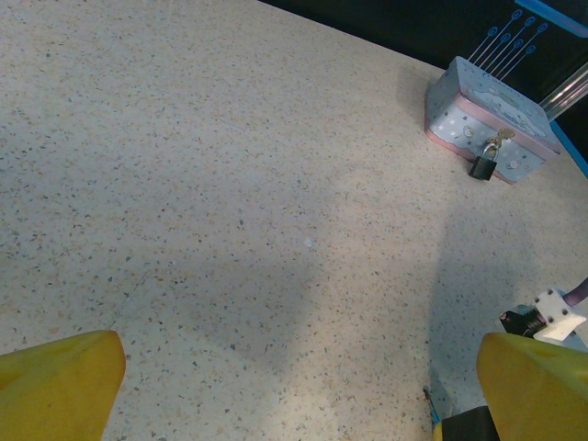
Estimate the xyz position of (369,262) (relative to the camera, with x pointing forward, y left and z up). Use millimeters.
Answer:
(343, -73, -40)

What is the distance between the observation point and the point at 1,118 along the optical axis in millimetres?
271

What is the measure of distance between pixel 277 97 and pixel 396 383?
326 mm

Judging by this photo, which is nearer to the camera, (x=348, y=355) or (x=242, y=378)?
(x=242, y=378)

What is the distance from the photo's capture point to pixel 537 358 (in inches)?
2.87

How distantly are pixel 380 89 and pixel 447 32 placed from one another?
0.791 feet

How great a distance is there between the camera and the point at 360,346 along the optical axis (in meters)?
0.29

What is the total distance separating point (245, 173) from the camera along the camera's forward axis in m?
0.34

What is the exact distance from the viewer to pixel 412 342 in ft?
1.02

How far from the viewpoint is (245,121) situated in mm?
380

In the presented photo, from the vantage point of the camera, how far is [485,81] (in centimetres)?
53.1

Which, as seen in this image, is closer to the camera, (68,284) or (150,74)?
(68,284)

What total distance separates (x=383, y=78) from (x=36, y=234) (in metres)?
0.51

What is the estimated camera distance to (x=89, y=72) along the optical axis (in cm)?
33.1

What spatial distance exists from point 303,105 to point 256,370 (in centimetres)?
31.4

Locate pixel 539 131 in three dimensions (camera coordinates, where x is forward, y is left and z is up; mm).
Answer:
(509, -353, 127)

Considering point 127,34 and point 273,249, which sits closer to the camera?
point 273,249
